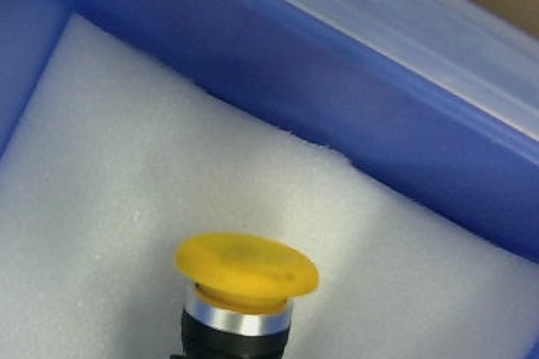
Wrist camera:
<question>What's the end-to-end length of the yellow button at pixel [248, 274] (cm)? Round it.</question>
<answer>4 centimeters</answer>
